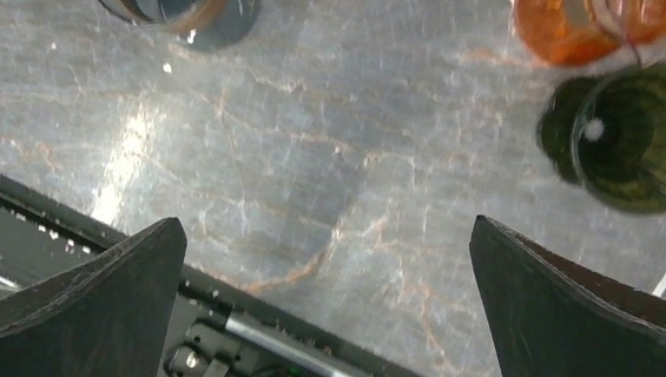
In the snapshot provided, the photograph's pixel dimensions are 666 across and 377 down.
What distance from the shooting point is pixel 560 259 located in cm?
10.8

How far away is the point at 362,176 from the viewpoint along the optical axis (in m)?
0.43

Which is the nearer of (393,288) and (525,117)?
(525,117)

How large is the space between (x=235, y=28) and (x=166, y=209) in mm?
167

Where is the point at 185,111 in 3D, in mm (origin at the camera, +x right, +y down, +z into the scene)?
(-125, -66, 429)

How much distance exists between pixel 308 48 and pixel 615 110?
250mm

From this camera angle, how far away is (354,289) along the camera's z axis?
456 millimetres

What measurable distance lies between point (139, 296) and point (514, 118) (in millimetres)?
372

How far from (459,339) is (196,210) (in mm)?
262

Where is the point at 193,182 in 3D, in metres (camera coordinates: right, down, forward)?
(-0.121, -0.006, 0.441)

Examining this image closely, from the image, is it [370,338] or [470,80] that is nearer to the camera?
[470,80]

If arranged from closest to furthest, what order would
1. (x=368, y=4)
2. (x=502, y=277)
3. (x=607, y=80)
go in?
(x=502, y=277)
(x=607, y=80)
(x=368, y=4)

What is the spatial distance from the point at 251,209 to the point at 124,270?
1.107 ft

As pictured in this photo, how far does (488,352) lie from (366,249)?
148 millimetres

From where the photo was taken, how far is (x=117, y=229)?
1.486 feet

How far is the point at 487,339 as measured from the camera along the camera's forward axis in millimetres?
461

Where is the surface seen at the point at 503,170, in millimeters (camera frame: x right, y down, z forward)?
(145, -16, 430)

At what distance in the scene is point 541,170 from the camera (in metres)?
0.43

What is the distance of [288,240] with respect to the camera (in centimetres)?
44.9

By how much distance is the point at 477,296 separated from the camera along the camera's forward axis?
1.487 feet

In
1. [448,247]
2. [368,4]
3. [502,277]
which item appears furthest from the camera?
[448,247]

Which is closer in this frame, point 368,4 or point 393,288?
point 368,4

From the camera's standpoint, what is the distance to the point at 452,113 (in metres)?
0.42
